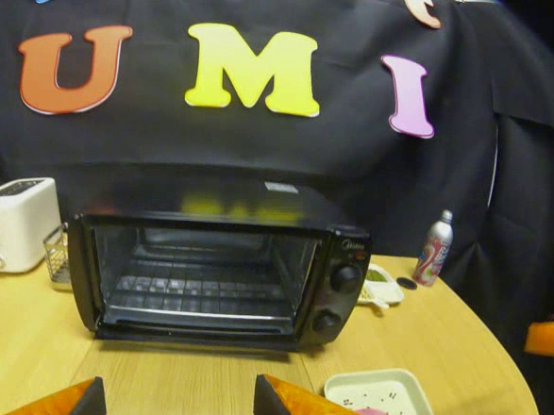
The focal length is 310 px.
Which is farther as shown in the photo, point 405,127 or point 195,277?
point 405,127

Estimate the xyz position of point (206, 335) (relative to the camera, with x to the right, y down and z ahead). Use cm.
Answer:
(-7.8, 17.0, 31.7)

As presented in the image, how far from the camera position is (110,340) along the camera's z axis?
0.282 m

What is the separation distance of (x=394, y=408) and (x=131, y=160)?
70.7 cm

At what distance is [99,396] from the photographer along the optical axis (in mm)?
96

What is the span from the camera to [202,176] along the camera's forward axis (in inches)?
26.17

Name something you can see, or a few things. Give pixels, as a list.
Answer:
- oven (212, 266)

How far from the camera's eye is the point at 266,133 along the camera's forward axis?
689mm

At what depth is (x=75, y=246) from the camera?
0.251 m

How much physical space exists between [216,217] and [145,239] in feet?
0.776

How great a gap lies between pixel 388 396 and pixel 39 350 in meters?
0.441

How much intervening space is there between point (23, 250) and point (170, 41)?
1.986 ft

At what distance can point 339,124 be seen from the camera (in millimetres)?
725

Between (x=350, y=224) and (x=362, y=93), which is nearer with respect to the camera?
(x=350, y=224)

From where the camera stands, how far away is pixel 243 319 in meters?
0.344

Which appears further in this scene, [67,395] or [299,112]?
[299,112]

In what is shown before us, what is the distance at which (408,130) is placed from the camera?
0.760 m

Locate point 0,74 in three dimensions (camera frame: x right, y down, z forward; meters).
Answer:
(-0.627, -0.443, 0.451)
